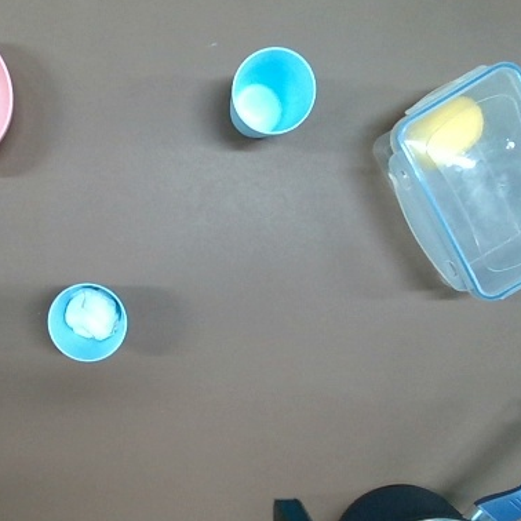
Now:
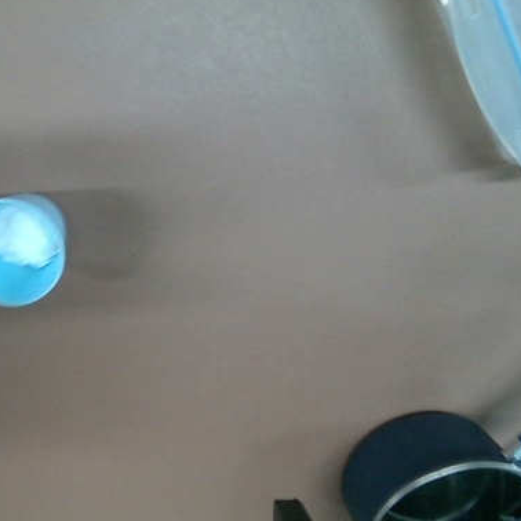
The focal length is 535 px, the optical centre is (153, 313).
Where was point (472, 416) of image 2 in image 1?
[439, 492]
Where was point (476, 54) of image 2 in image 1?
[413, 211]
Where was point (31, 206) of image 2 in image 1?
[100, 293]
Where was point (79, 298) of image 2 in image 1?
[125, 369]
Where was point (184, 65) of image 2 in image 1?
[216, 206]
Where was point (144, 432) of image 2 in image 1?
[166, 488]
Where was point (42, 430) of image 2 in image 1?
[81, 482]
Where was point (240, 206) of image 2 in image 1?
[252, 305]
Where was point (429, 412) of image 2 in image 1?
[403, 485]
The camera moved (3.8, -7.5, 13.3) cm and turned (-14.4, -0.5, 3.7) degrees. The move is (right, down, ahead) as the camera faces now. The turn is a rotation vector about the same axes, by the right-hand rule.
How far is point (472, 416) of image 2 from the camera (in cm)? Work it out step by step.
Match in image 1: (439, 492)
Lens distortion: small
With the camera's turn undone = (439, 492) rotated by (14.4, 0.5, -3.7) degrees = (438, 334)
Disparity in y = 334 - 416 = -82 px
Pixels from centre = 334 - 313 = 21 px
Depth = (focal length × move down - pixels from centre × move ahead) / disparity = (535 × (-7.5) - 21 × 13.3) / (-82) = (-4012.5 - 279.3) / (-82) = -4291.8 / (-82) = 52.3 cm
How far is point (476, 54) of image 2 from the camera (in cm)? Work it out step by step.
Match in image 1: (413, 211)
Lens distortion: small
With the camera's turn undone = (413, 211) rotated by (14.4, 0.5, -3.7) degrees = (430, 41)
Disparity in x = 430 - 476 = -46 px
Pixels from centre = 430 - 153 = 277 px
Depth = (focal length × move right - pixels from centre × move ahead) / disparity = (535 × 3.8 - 277 × 13.3) / (-46) = (2033 - 3684.1) / (-46) = -1651.1 / (-46) = 35.9 cm
